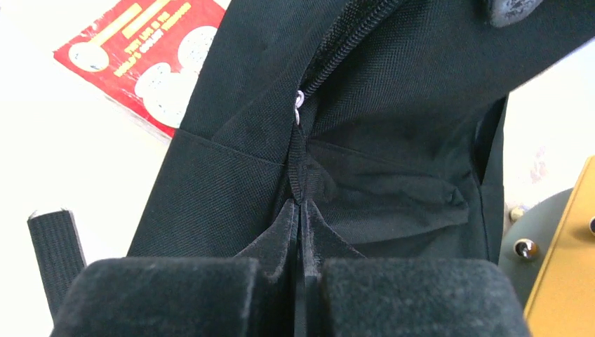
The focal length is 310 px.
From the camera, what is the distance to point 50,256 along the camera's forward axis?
20.7 cm

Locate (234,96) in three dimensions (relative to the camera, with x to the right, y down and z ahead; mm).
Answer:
(-39, -44, 172)

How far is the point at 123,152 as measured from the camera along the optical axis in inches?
9.29

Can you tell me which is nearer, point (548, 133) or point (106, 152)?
point (106, 152)

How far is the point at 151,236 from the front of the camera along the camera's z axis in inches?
6.18

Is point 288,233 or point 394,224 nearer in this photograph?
point 288,233

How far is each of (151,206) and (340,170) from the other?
0.12 metres

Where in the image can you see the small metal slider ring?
(299,105)

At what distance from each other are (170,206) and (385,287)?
147 mm

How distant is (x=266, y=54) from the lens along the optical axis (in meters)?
0.18

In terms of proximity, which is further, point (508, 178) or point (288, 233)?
point (508, 178)

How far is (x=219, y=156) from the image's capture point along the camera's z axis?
157 mm

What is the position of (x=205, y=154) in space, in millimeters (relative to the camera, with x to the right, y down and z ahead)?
(-51, -10, 159)

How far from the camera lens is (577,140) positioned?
0.48m

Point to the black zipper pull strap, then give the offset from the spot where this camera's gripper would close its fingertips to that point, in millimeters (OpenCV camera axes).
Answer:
[297, 165], offset (-1, -19, -1)

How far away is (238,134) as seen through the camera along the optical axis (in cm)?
15.6

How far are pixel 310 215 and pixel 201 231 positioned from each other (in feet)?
0.22

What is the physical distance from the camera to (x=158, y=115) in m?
0.23
